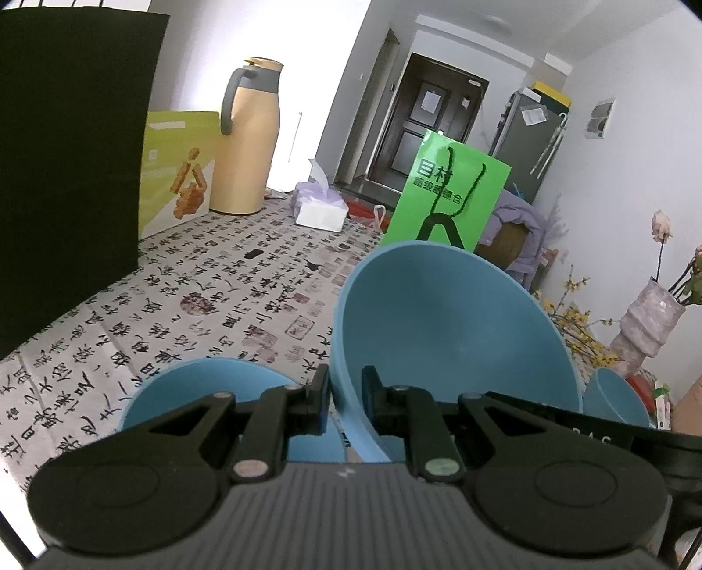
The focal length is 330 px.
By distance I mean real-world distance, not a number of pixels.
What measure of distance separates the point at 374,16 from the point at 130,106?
3.227m

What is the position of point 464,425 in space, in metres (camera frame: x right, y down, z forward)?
(0.034, 0.039, 0.086)

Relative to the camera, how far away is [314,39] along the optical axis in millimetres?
2334

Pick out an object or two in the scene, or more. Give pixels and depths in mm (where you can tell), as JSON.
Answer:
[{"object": "yellow-green box", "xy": [180, 171], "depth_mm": 480}, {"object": "tissue box", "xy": [318, 208], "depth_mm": 686}, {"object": "large blue bowl", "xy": [447, 324], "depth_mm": 220}, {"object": "tan thermos jug", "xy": [248, 136], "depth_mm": 561}, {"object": "vase", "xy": [649, 324]}, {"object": "smaller blue bowl", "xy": [614, 399]}]

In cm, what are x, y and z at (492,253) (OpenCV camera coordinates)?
(59.5, -16.0, 125.8)

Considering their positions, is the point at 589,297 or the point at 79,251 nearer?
the point at 79,251

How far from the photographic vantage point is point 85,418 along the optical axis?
21.0cm

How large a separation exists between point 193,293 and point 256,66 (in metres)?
0.447

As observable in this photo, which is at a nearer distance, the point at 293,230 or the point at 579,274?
the point at 293,230

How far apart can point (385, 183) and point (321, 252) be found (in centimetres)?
472.9

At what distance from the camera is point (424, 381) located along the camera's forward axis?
212mm

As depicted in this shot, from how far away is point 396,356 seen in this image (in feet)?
0.677

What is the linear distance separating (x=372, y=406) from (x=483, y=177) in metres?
0.586

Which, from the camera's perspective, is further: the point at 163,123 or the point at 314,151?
the point at 314,151

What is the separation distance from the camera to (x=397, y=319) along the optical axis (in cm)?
20.7

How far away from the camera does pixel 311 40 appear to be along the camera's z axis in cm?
234.4

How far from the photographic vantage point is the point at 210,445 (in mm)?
69

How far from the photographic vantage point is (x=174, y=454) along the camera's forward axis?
0.192 ft
